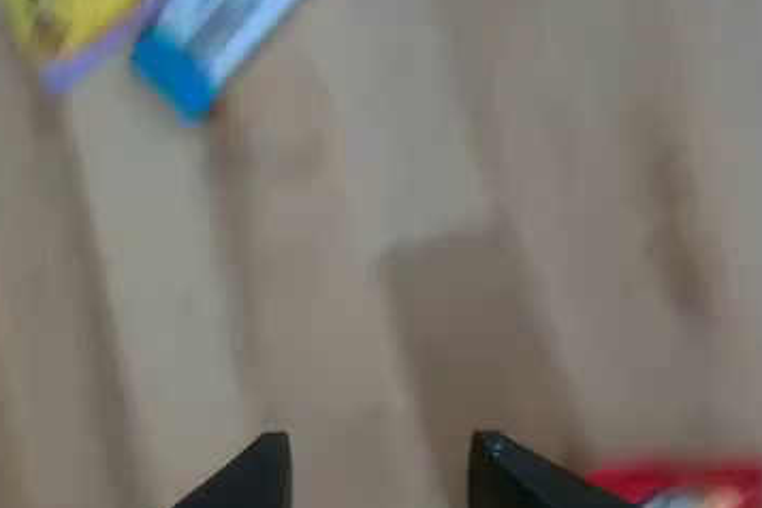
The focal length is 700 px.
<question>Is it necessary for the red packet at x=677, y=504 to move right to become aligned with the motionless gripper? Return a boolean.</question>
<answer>False</answer>
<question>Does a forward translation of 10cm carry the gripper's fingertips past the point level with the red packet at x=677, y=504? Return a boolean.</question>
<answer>True</answer>
